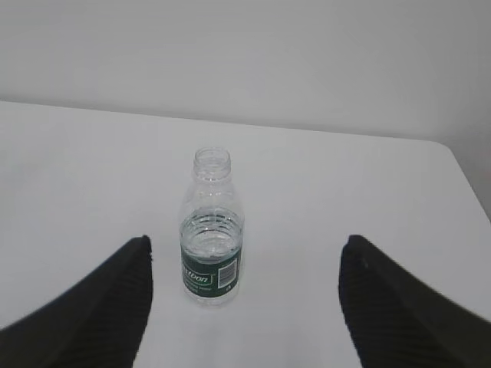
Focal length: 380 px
How far in front of the end effector tip, along its axis, is the bottle? I need it in cm. Format: JSON
Answer:
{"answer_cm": 17.7}
Work out how far left or right the bottle is from the claw. I need it in cm. Format: JSON Positive means right.
Answer:
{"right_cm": -2.4}
